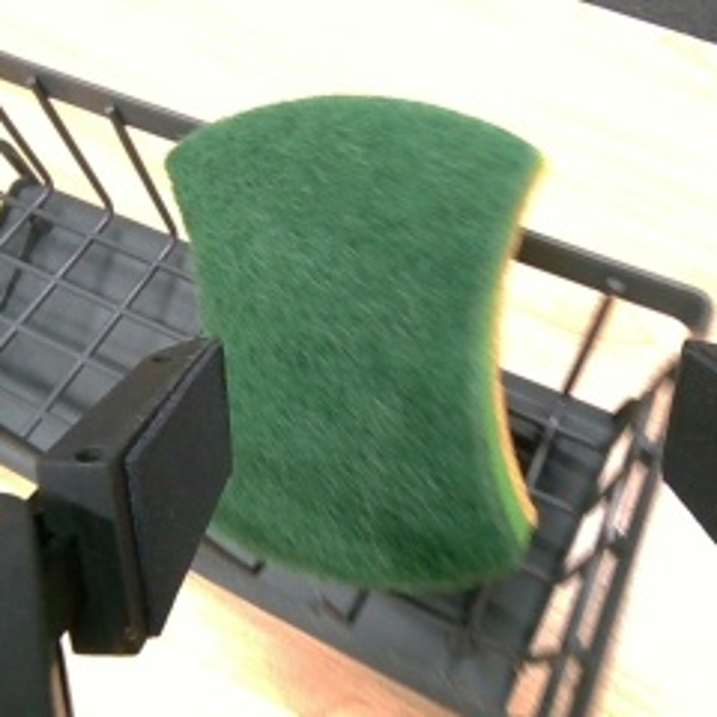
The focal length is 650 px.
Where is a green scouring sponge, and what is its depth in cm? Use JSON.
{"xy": [351, 195], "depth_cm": 12.5}
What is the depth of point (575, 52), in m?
0.318
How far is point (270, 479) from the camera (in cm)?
13.8
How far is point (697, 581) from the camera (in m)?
0.204
